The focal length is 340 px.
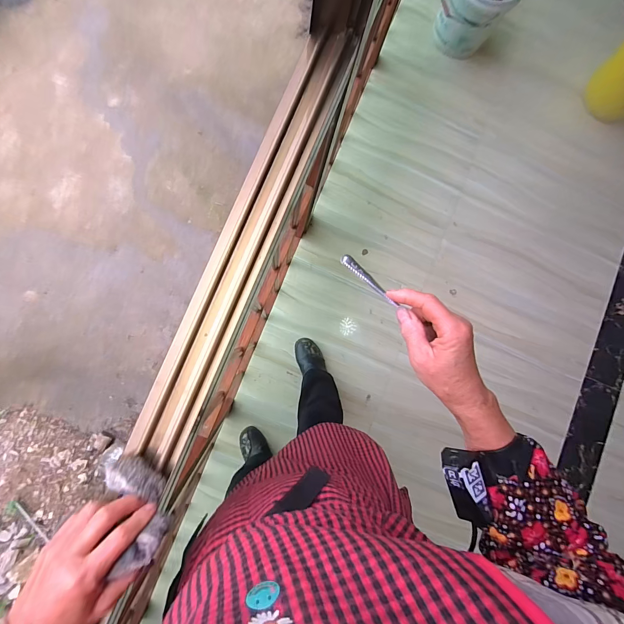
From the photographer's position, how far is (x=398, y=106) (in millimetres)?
1406

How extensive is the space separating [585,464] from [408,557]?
1.654 m

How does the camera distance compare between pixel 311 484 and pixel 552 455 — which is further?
pixel 552 455

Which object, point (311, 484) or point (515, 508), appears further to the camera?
point (311, 484)

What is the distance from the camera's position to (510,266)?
1.489 meters

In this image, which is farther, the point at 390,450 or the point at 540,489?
the point at 390,450

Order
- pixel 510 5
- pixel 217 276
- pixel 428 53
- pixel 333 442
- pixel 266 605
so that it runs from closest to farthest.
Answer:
pixel 266 605
pixel 217 276
pixel 333 442
pixel 510 5
pixel 428 53

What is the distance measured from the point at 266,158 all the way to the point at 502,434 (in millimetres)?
425

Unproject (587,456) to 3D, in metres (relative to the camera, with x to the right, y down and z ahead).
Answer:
(1.155, 0.607, 1.403)

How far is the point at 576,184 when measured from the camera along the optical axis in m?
1.459

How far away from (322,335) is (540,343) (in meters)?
0.999

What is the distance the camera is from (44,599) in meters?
0.295

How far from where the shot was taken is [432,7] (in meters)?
1.485

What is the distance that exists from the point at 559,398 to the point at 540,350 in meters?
0.211

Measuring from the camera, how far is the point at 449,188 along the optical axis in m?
1.391

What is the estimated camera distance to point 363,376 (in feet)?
4.371

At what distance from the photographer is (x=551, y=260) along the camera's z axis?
4.891 feet

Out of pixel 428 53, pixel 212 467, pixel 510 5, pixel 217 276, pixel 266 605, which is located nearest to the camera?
pixel 266 605

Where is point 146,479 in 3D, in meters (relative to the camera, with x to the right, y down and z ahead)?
(-0.184, 0.186, 0.374)

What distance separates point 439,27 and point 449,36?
7.1 cm

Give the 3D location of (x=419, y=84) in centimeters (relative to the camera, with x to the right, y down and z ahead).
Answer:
(46.3, -98.7, 144.9)

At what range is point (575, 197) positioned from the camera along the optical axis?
1466 mm

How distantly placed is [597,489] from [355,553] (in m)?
2.616
